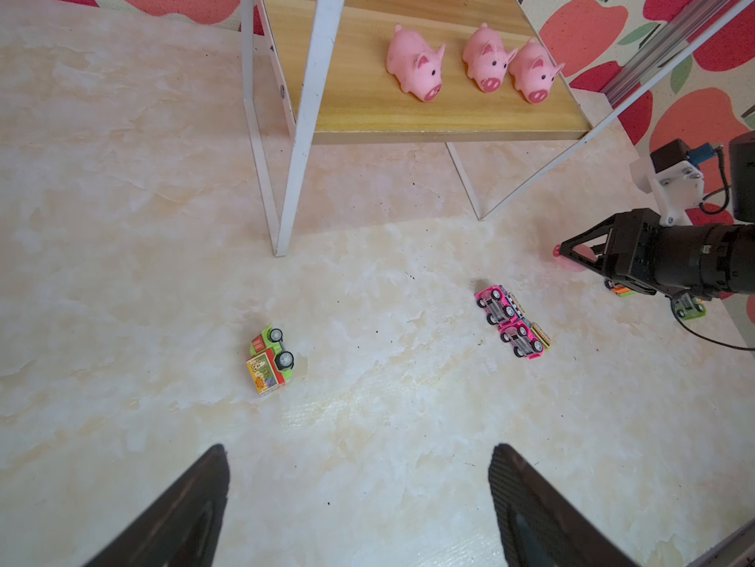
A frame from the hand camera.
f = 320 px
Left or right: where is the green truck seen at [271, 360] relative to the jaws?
left
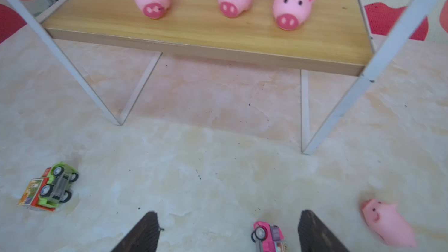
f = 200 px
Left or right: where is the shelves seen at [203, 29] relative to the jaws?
left
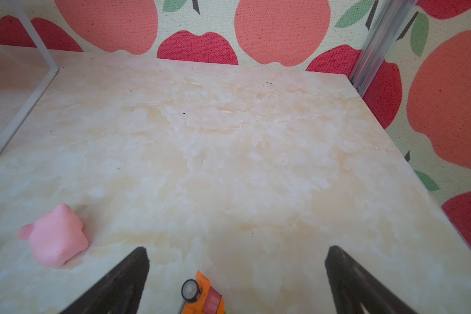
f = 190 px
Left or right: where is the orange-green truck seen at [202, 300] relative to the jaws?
left
